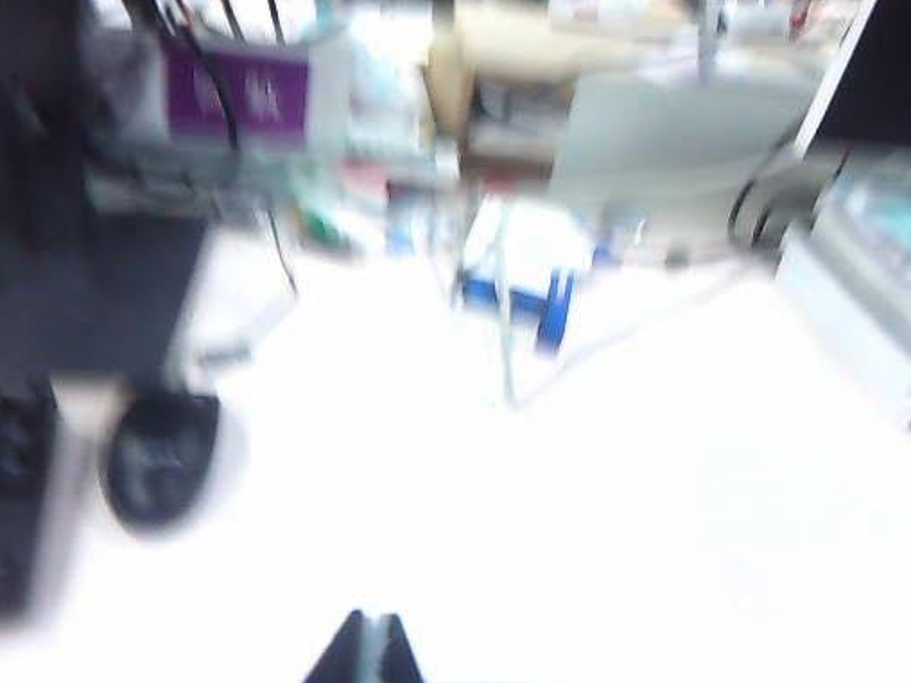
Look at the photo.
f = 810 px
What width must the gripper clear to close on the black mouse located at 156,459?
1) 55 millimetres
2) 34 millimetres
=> 1
